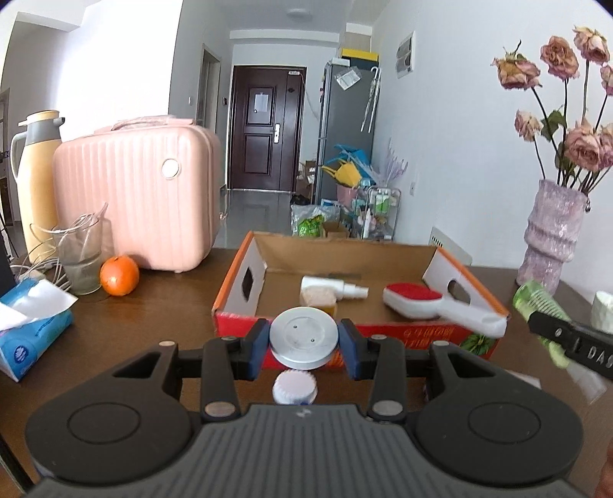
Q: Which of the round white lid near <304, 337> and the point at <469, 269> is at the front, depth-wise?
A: round white lid near <304, 337>
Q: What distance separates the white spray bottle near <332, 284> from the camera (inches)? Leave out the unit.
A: 15.9
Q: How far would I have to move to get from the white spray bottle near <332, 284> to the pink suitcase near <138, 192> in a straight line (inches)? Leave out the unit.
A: 12.6
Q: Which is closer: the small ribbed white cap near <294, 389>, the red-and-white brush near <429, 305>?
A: small ribbed white cap
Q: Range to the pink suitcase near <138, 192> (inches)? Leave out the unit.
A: 14.5
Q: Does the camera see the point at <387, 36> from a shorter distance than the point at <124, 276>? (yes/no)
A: No.
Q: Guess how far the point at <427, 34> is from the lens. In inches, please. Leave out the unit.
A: 52.1
